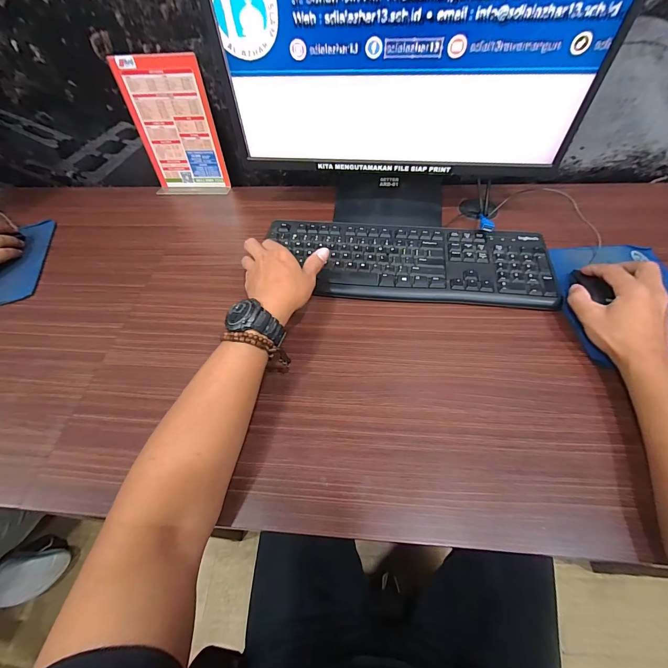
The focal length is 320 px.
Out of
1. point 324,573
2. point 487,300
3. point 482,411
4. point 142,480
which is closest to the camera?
point 142,480

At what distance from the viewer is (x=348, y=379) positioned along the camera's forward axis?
388mm

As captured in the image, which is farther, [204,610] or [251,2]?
[204,610]

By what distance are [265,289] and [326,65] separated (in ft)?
1.06

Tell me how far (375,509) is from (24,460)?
390 mm

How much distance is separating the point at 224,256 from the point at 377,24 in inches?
15.01

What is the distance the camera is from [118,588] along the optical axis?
0.21m

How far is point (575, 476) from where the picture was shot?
1.045ft

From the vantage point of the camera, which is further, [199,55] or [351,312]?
[199,55]

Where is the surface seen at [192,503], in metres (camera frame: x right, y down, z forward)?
(-0.121, 0.144, 0.269)

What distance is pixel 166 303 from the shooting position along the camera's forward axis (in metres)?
0.48

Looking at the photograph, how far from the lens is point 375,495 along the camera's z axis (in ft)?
1.04

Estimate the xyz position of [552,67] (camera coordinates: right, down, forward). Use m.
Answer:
(0.273, -0.333, 0.394)

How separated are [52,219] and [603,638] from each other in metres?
1.61

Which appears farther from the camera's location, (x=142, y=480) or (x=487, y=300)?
(x=487, y=300)

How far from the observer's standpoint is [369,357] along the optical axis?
0.41 meters

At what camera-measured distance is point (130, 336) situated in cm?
44.6

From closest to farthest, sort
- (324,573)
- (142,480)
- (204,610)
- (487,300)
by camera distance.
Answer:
(142,480) → (487,300) → (324,573) → (204,610)

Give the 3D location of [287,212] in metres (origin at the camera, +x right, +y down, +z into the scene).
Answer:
(-0.091, -0.237, 0.615)

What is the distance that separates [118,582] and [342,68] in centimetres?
58.7

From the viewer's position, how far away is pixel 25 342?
0.46 metres

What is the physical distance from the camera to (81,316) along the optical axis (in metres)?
0.48

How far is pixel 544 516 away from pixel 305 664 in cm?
37.2
